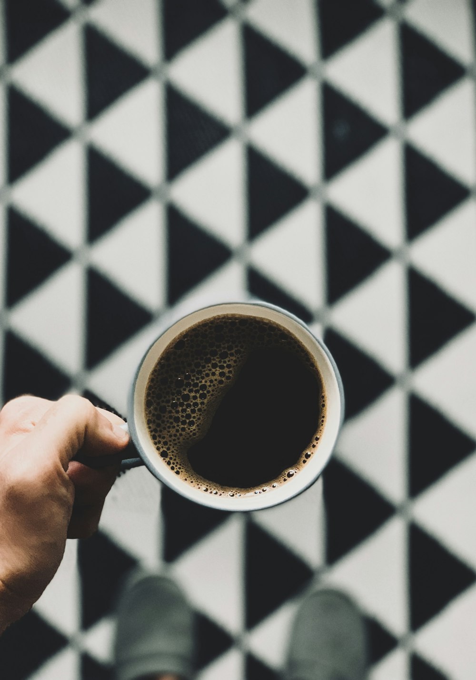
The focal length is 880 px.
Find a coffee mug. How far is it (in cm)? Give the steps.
Location: (238, 417)
Edge pixels: (77, 458), (338, 374)
Apparent size = √((338 - 77)² + (458 - 374)²) = 274 px
Actual size ≈ 11.3 cm
Depth = focal length · actual size / apparent size = 880 · 11.3 / 274 = 36.3 cm
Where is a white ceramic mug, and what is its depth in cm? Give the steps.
Location: (225, 498)
Edge pixels: (78, 458), (340, 380)
Apparent size = √((340 - 78)² + (458 - 380)²) = 273 px
Actual size ≈ 10.7 cm
Depth = focal length · actual size / apparent size = 880 · 10.7 / 273 = 34.5 cm
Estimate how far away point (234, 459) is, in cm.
37.1
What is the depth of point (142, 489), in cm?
49.6
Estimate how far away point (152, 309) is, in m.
0.516
